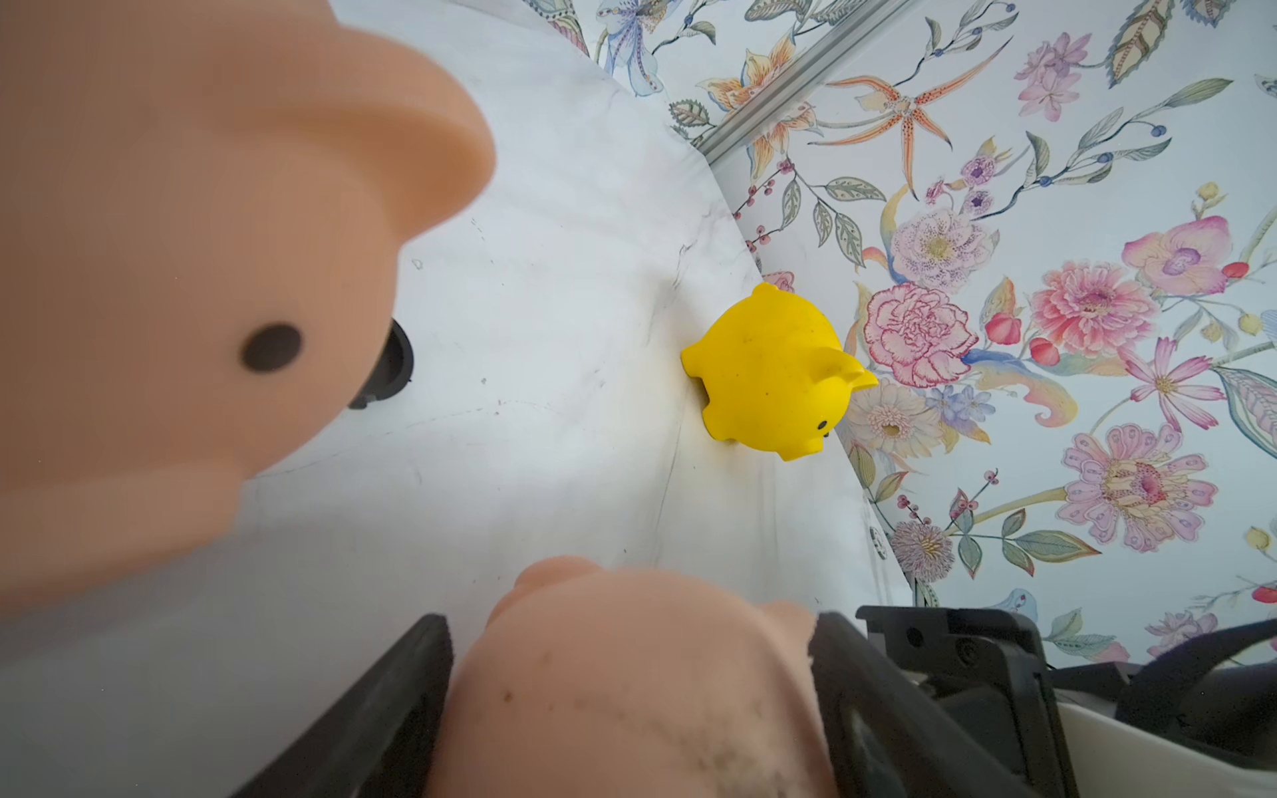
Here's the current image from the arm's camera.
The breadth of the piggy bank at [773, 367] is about 110 mm.
